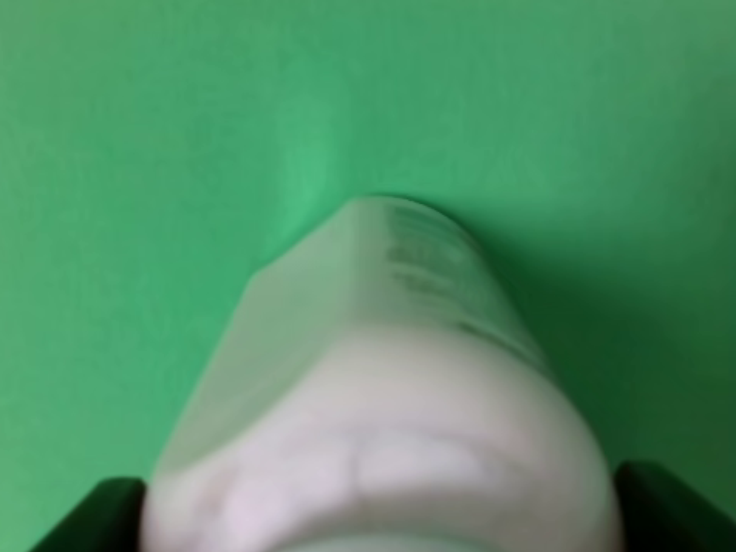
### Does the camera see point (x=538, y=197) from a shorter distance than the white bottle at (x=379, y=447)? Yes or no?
no

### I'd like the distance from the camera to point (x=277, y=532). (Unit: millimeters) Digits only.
94

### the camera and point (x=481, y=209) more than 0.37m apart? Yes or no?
no

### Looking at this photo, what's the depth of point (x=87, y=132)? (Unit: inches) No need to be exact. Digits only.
8

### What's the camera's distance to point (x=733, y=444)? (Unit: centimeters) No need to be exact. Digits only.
22

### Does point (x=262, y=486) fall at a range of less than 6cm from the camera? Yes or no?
no

